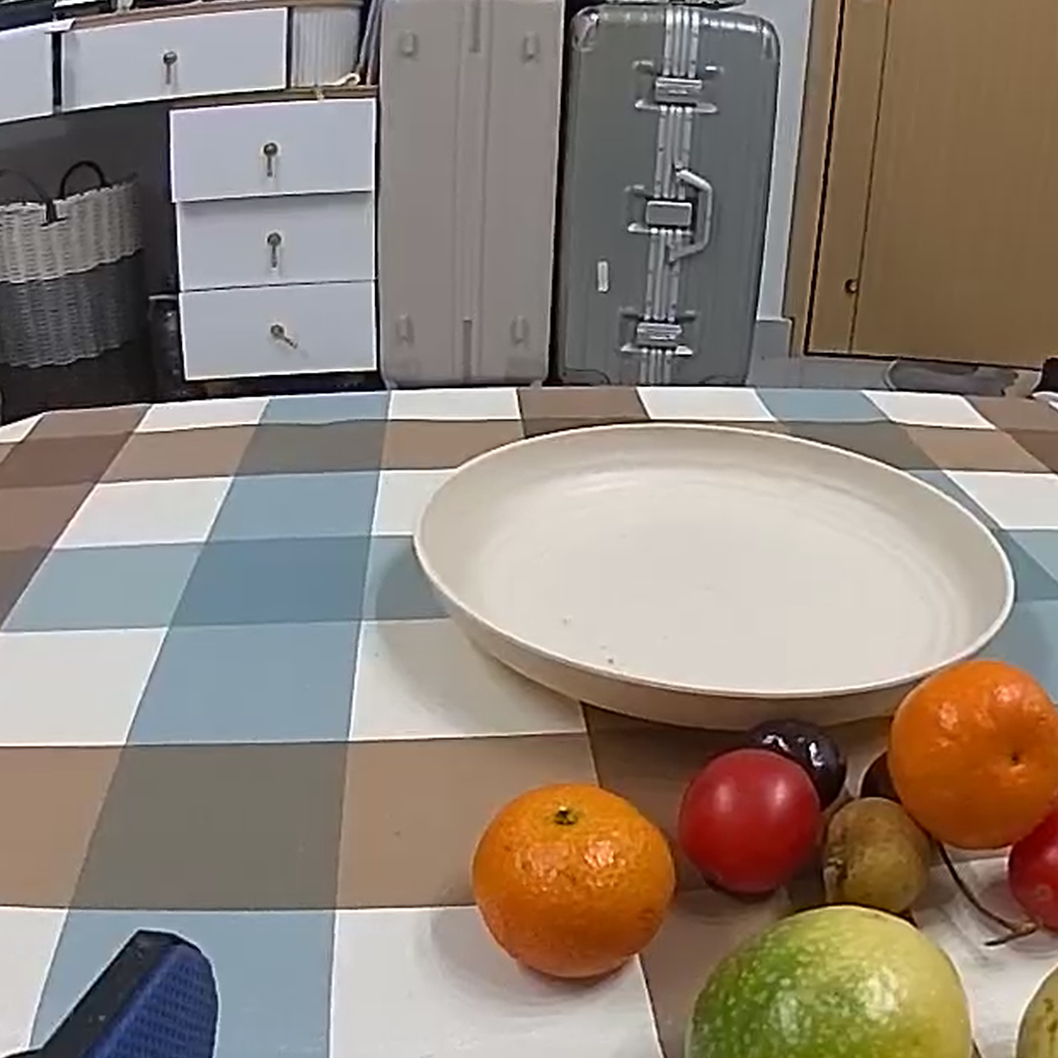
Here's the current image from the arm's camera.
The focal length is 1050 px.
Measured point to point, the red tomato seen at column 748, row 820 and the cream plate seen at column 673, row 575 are 6.1 inches apart.
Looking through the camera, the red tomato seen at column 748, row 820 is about 9.2 inches away.
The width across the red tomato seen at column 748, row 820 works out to 1.3 inches.
